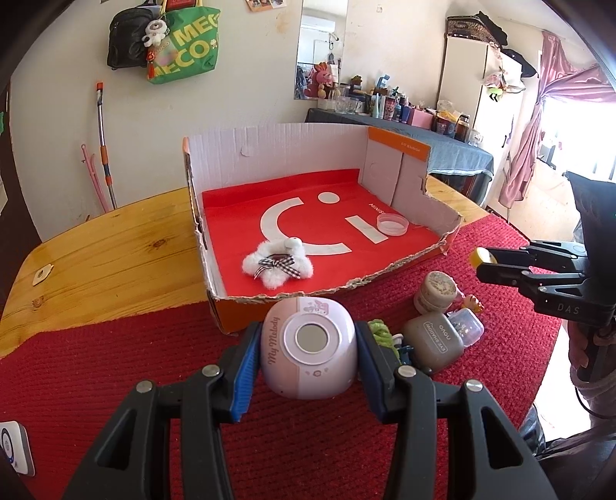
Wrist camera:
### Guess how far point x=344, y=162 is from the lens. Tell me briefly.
The z-distance from the camera to point x=344, y=162 is 352 mm.

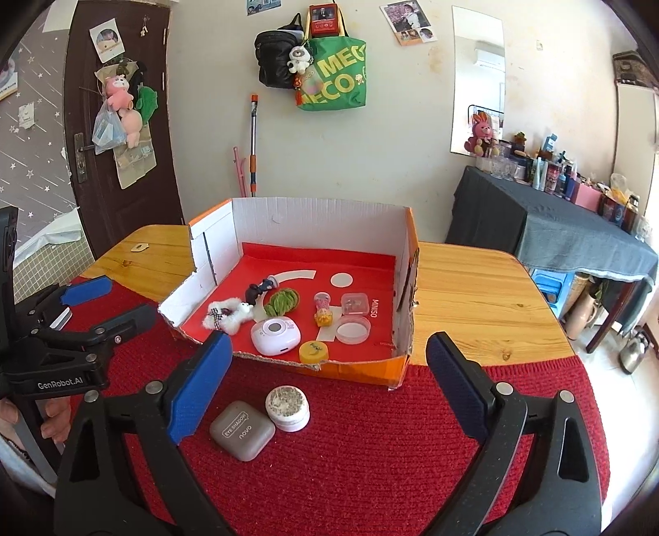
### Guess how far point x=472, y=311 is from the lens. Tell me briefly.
The z-distance from the camera to point x=472, y=311 is 313 mm.

